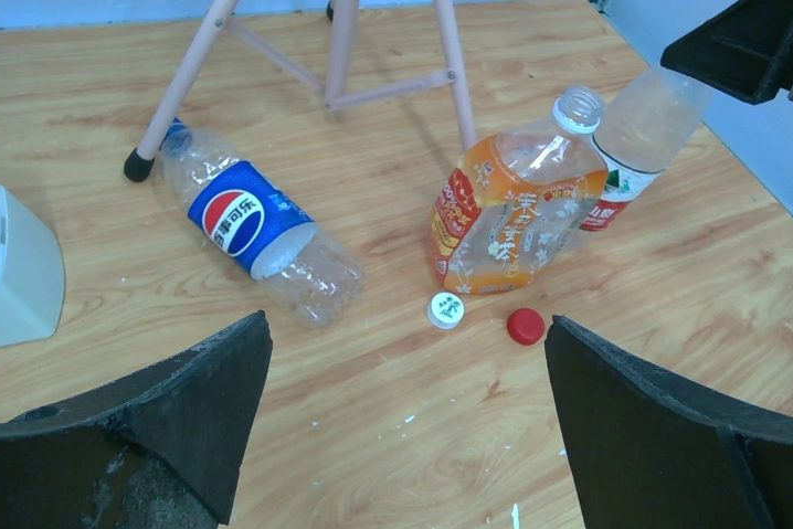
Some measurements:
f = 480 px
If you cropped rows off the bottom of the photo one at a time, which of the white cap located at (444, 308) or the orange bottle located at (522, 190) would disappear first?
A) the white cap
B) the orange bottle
A
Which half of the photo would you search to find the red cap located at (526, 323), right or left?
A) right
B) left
A
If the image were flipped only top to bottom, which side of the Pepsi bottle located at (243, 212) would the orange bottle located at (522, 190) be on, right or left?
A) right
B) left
A
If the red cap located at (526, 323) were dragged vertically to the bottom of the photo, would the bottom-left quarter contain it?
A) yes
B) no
B
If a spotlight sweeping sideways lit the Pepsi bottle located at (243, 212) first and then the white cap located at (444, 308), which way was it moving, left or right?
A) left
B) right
B
